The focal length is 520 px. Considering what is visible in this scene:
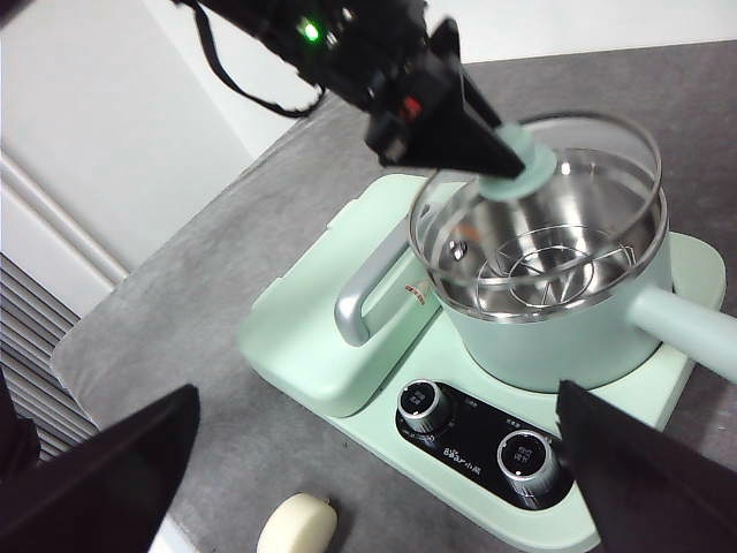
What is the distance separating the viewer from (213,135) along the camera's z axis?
5.089 ft

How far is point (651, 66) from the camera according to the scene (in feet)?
2.128

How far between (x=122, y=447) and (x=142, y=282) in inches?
32.44

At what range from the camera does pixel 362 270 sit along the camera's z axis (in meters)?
0.415

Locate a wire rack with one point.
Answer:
(540, 266)

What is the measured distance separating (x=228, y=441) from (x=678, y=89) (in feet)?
2.056

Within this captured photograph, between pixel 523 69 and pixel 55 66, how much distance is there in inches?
42.64

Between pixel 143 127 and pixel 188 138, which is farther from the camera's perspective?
pixel 188 138

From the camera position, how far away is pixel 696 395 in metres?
0.363

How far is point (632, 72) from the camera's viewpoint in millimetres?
658

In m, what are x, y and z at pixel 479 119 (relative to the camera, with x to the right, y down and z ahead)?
(0.057, -0.088, 0.293)

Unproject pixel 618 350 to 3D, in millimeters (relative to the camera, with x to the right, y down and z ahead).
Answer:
(146, 46, 317)

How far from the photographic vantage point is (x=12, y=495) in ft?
0.250

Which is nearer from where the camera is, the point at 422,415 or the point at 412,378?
the point at 422,415

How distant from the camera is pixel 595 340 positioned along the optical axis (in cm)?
30.6

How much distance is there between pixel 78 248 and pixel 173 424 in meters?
1.447

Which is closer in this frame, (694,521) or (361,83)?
(694,521)

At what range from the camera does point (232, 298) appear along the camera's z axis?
0.700 m
